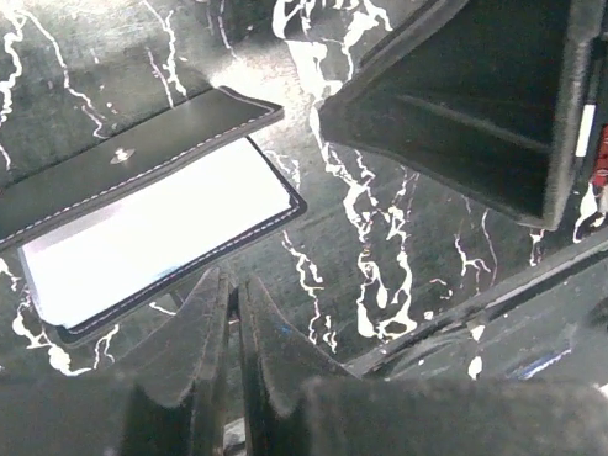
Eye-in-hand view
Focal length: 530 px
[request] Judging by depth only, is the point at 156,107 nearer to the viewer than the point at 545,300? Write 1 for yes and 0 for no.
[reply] 1
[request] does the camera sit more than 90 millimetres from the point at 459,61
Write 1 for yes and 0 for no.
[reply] 1
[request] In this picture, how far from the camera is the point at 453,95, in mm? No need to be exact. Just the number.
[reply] 145
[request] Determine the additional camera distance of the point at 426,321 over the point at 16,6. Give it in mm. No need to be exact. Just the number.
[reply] 167
